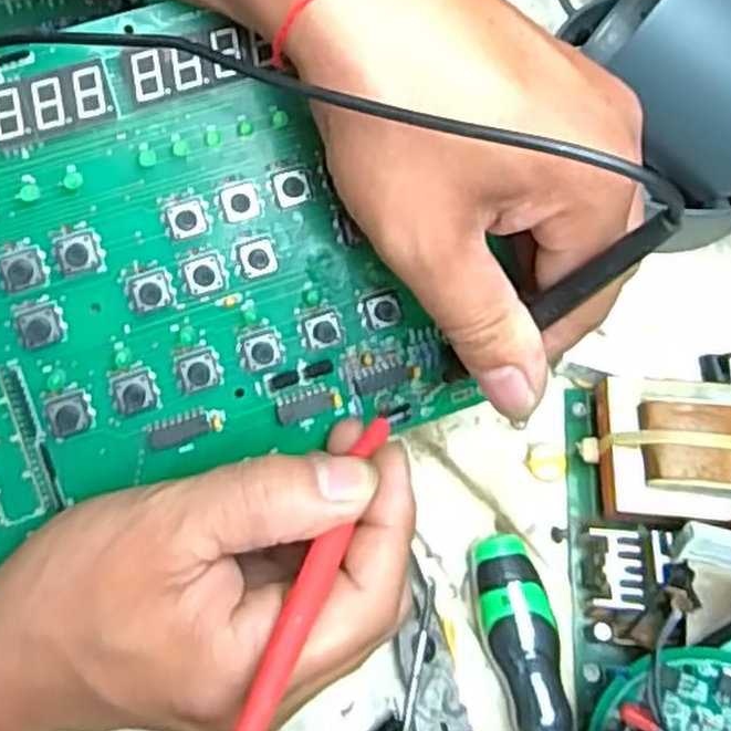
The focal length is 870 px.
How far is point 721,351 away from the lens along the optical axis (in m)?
0.363

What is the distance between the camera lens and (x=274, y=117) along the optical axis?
273 millimetres

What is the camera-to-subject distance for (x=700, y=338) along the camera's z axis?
36.4cm

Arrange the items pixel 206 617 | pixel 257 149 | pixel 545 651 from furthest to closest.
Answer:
pixel 545 651 → pixel 257 149 → pixel 206 617

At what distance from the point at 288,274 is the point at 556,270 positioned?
91mm

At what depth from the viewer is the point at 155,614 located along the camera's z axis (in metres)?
0.245

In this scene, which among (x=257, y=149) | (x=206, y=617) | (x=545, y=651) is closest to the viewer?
(x=206, y=617)

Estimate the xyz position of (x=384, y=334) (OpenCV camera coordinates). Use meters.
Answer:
(0.005, -0.013, 0.300)

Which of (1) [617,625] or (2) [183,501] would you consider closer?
(2) [183,501]

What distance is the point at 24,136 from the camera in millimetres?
250

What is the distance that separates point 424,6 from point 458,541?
19.7cm

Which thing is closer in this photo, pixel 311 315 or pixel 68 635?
pixel 68 635

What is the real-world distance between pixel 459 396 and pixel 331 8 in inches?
5.93

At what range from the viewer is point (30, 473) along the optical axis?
284 millimetres

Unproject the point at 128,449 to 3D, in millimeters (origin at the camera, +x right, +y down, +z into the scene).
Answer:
(-79, 25, 289)

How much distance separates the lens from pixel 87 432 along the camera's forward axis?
0.931ft

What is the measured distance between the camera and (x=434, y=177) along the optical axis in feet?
0.705

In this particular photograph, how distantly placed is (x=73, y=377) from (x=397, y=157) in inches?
5.28

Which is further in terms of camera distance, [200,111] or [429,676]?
[429,676]

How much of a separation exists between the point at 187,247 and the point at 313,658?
12.6cm

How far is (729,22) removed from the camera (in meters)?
0.292

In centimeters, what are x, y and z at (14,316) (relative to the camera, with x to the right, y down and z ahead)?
(-11.3, -1.7, 27.0)

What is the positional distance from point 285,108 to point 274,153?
1.5 centimetres
